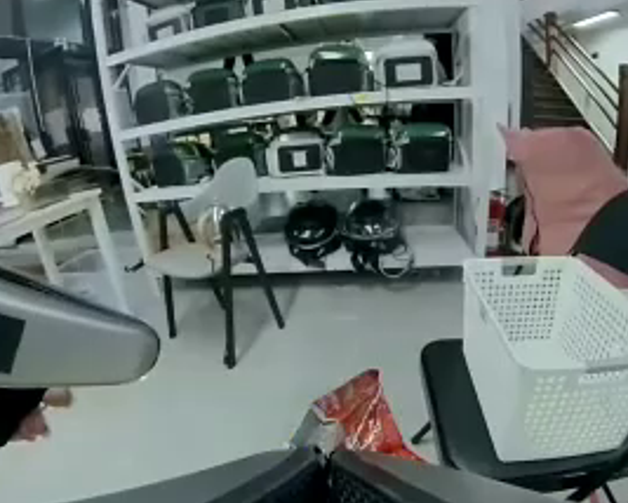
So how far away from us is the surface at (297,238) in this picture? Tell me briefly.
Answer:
It's 1.96 m away.
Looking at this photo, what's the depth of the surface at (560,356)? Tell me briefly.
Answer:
It's roughly 0.64 m from the lens.
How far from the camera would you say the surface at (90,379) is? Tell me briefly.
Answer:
Its depth is about 0.12 m.
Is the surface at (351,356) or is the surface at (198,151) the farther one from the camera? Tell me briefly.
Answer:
I'd go with the surface at (198,151).
